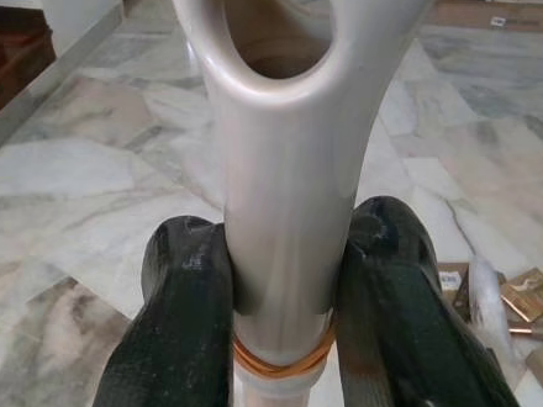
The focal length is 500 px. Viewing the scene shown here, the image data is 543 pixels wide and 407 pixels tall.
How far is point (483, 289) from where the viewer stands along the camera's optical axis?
0.999 meters

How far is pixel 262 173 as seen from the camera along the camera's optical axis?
7.0 cm

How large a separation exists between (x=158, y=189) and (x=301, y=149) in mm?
1285

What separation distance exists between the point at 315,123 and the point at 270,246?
23mm

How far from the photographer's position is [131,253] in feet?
3.733

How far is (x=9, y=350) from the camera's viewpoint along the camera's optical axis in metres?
0.940

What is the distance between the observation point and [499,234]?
4.008 feet

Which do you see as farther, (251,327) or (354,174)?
(251,327)

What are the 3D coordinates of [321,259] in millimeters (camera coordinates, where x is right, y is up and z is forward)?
(8, -9, 83)

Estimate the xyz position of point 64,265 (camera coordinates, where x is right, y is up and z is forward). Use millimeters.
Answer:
(-463, -139, 1103)

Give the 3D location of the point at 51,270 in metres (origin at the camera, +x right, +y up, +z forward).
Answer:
(-0.489, -0.148, 1.093)

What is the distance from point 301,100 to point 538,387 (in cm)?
103.9

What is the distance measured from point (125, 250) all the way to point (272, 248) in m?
1.119

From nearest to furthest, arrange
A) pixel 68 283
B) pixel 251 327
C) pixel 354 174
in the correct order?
pixel 354 174 < pixel 251 327 < pixel 68 283

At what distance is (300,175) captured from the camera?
0.226 feet

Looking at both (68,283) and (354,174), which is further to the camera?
(68,283)

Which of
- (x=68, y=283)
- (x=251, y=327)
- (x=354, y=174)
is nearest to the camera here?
(x=354, y=174)

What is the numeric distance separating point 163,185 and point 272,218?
4.223 feet

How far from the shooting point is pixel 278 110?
0.063 metres

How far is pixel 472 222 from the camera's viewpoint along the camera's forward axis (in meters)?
1.253

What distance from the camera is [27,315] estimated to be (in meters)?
1.002
